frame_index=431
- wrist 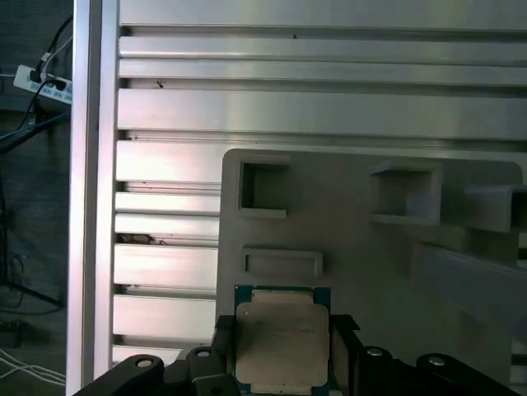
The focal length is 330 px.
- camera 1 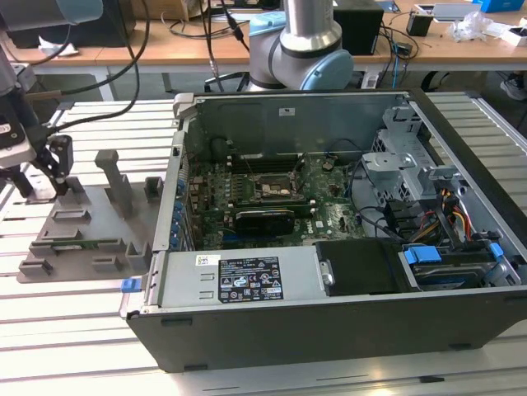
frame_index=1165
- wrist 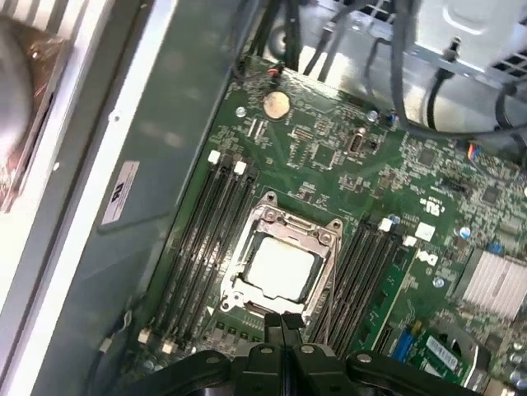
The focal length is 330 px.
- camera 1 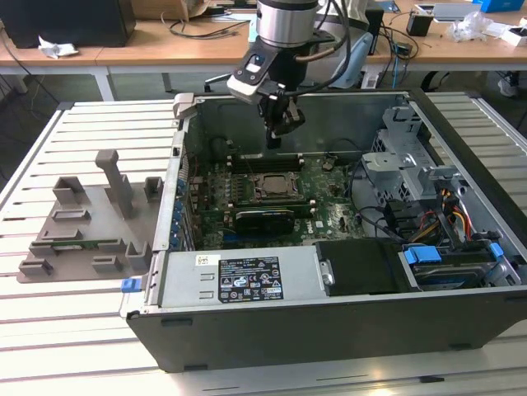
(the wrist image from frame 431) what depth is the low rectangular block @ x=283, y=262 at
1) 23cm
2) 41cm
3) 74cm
1) 23cm
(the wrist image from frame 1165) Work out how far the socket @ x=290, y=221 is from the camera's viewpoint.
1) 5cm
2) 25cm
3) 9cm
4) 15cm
2) 25cm
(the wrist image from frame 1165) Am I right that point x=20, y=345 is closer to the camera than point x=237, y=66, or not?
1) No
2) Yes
2) Yes
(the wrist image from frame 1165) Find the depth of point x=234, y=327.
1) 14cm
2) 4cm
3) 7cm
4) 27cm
4) 27cm
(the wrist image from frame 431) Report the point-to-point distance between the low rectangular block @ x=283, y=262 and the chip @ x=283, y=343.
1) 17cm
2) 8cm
2) 8cm
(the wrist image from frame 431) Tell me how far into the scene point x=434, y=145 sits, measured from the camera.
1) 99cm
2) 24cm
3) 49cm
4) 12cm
2) 24cm
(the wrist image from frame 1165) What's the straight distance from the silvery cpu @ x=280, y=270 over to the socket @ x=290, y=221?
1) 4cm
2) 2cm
1) 4cm
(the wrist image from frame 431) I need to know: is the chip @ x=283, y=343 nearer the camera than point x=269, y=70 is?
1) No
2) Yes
2) Yes
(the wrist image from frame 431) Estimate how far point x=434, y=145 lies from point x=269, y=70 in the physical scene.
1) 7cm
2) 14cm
2) 14cm
